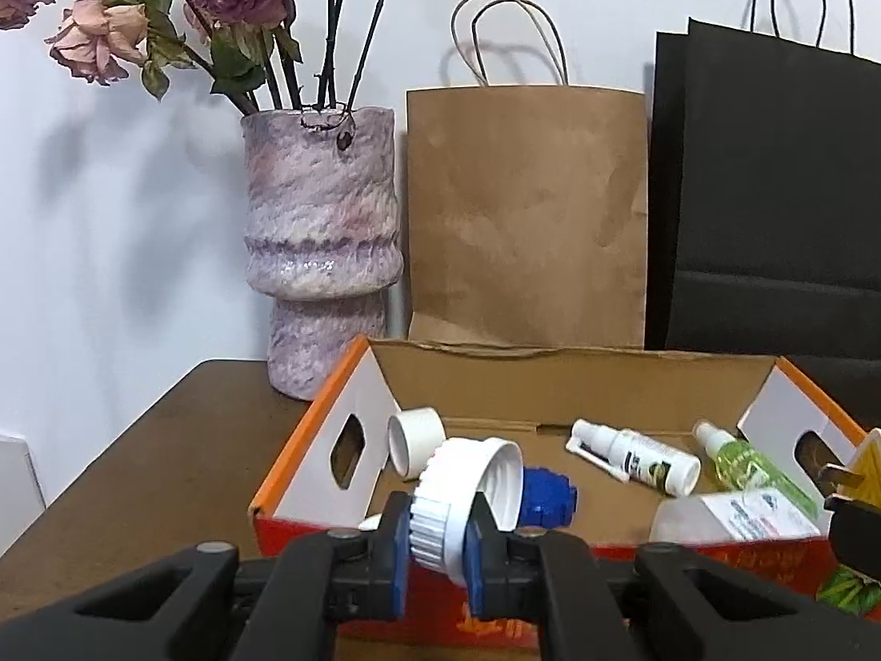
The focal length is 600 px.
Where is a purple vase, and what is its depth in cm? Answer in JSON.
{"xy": [323, 206], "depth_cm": 43.2}
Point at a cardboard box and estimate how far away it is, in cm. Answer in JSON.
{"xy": [328, 476], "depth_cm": 31.4}
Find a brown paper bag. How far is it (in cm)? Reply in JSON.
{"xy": [523, 180], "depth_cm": 47.5}
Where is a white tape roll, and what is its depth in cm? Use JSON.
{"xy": [417, 433], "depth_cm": 37.2}
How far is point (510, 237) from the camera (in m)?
0.488
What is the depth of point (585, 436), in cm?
41.4
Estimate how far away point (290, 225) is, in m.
0.434
